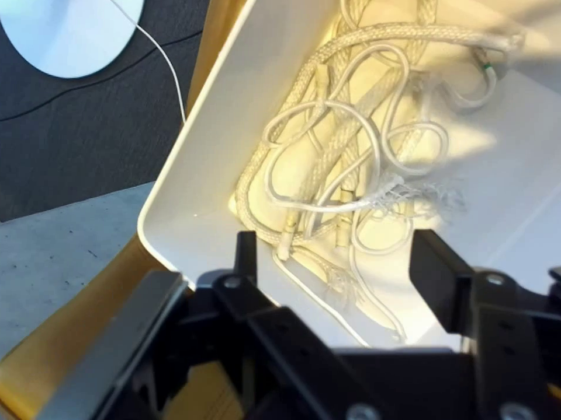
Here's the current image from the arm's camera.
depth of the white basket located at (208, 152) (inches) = 15.8
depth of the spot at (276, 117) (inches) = 18.5
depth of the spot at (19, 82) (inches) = 56.2
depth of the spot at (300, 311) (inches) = 16.9
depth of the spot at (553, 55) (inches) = 15.1
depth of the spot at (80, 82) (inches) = 53.5
